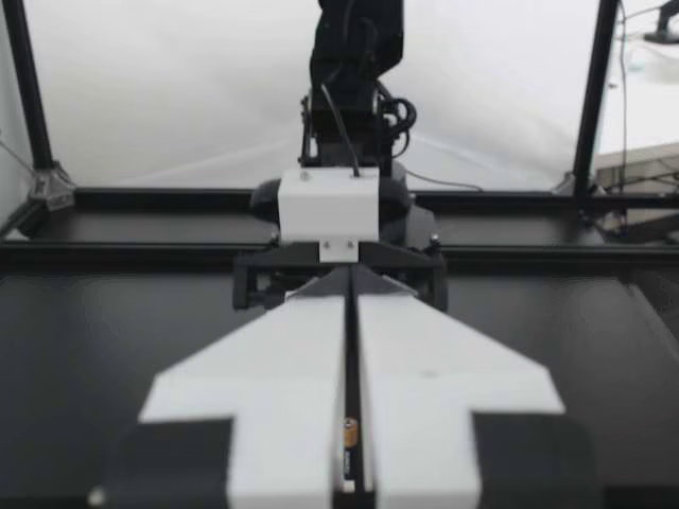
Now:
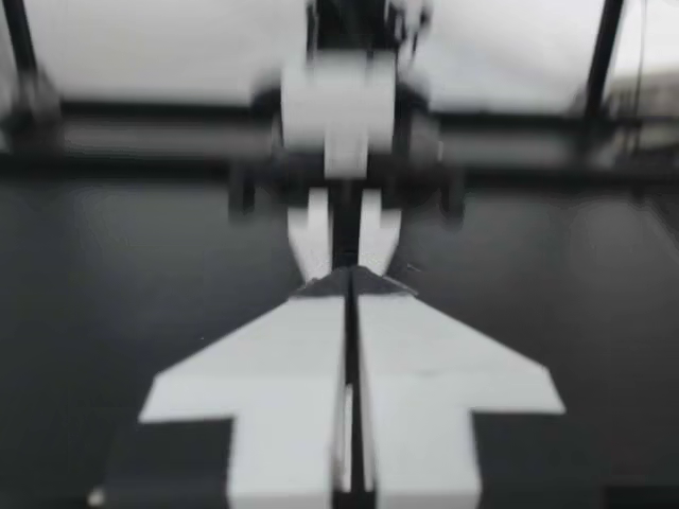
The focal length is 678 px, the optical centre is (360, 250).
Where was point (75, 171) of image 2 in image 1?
[88, 258]
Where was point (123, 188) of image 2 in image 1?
[133, 274]
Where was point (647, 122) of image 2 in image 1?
[633, 200]
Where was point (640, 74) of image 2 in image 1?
[624, 154]
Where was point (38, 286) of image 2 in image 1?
[51, 370]
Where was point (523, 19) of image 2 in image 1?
[510, 107]
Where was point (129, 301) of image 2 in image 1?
[138, 382]
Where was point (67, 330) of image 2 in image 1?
[77, 411]
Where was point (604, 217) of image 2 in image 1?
[593, 292]
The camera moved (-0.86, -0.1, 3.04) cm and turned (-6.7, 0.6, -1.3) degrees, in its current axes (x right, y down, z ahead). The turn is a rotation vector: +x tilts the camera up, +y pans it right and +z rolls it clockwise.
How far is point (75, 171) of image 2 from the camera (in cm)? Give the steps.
In image 1: (88, 258)
Lens distortion: small
With the camera's turn undone = (88, 258) rotated by (6.7, -0.6, 1.3) degrees = (79, 172)
Disparity in x = 79 − 75 = 4 px, too small to triangulate
Depth by eye ≈ 73.0 cm
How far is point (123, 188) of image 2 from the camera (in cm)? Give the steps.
In image 1: (133, 274)
Lens distortion: small
With the camera's turn undone = (133, 274) rotated by (6.7, -0.6, 1.3) degrees = (125, 189)
Disparity in x = 125 − 123 = 2 px, too small to triangulate
Depth by eye ≈ 70.4 cm
